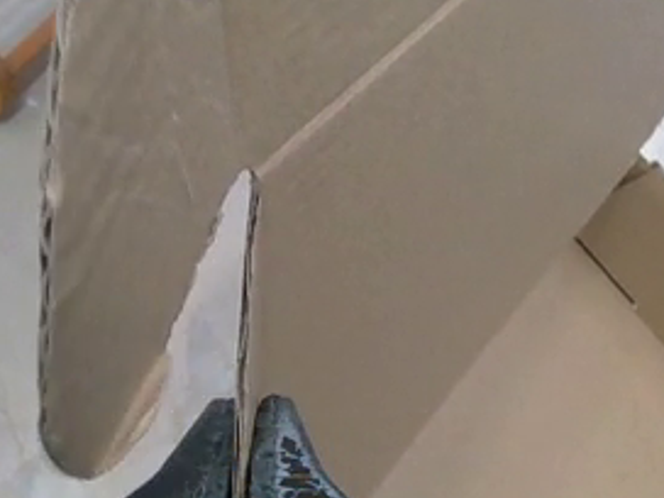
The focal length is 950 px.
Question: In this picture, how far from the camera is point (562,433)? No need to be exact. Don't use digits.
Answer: sixteen inches

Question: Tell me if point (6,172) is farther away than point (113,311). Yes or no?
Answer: yes

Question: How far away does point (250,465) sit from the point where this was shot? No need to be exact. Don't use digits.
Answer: five inches

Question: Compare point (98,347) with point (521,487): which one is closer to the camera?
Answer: point (98,347)

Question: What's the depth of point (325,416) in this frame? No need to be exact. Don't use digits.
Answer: eight inches

